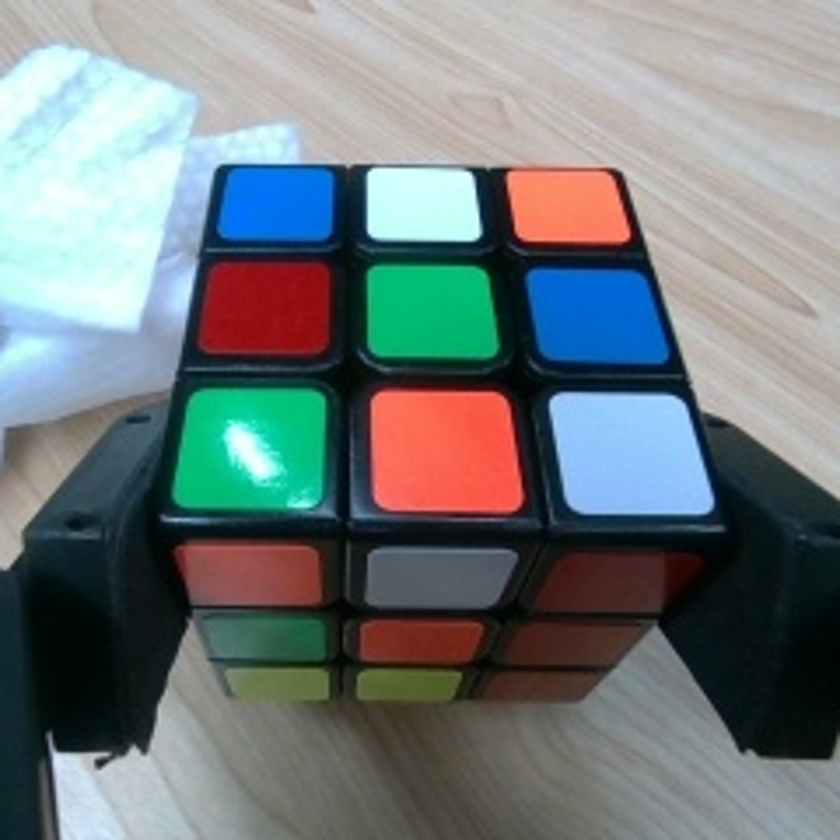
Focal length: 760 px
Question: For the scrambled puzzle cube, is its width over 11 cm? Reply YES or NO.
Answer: NO

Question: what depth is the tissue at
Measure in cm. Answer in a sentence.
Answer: The depth is 11.8 cm.

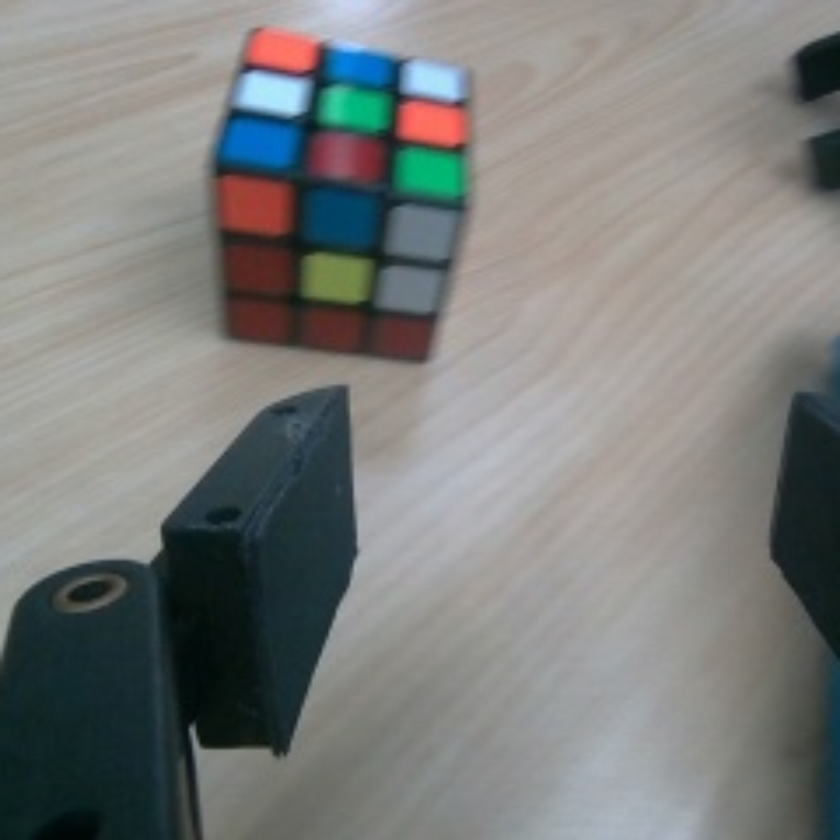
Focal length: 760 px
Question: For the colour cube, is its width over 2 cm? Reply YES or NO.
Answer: YES

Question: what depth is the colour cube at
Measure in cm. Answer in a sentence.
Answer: The depth is 16.7 cm.

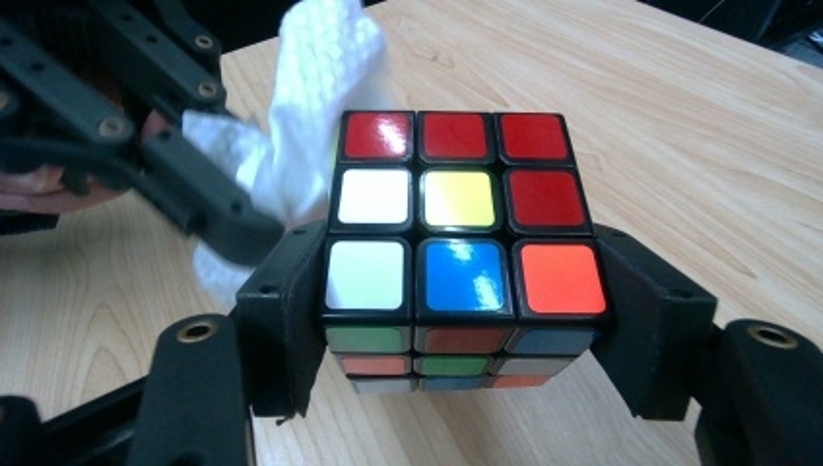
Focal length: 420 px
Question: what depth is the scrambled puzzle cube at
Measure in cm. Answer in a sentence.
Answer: The depth is 7.1 cm.

